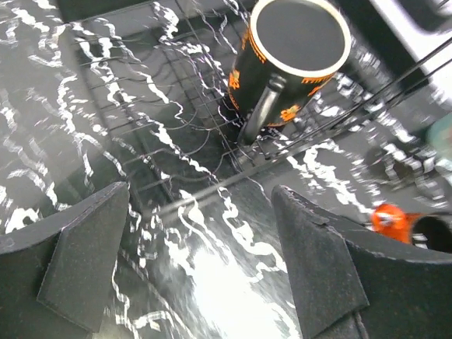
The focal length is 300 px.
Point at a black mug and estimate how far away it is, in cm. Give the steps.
Location: (295, 45)
Endpoints: (244, 33), (311, 96)
Apparent size = sqrt((311 - 244)^2 + (96 - 33)^2) = 92 px
Actual size: about 9.3 cm
Distance from the camera = focal length * actual size / apparent size = 300 * 9.3 / 92 = 30.3 cm
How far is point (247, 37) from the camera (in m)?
0.299
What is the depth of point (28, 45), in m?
0.409
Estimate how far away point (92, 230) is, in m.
0.104
